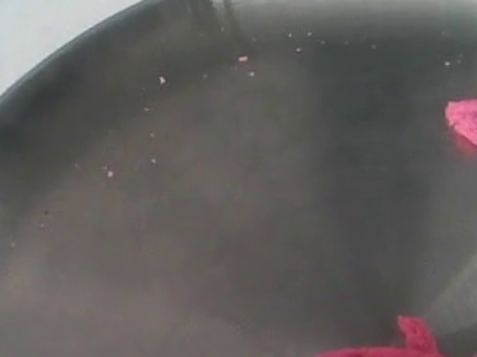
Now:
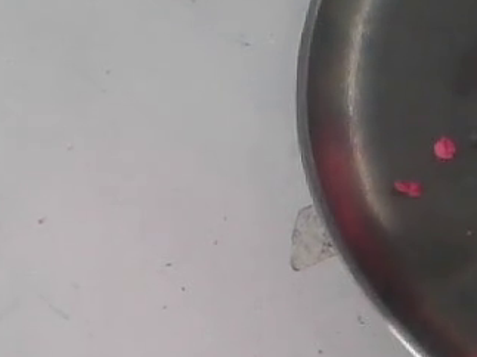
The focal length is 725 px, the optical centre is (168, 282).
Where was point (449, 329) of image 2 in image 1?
out of view
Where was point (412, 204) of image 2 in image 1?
out of view
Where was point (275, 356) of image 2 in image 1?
out of view
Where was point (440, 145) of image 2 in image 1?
out of view
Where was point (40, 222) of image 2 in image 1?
out of view
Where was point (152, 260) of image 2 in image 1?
out of view
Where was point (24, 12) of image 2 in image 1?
out of view
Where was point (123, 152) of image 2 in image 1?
out of view
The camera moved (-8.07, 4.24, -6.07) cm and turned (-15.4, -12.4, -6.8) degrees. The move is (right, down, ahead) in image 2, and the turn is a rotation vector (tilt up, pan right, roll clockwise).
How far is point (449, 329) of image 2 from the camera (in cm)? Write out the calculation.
Same point in image 1: out of view, so can't triangulate
Estimated depth ≈ 21.8 cm
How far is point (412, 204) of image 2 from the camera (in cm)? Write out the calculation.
Same point in image 1: out of view, so can't triangulate
Estimated depth ≈ 23.7 cm
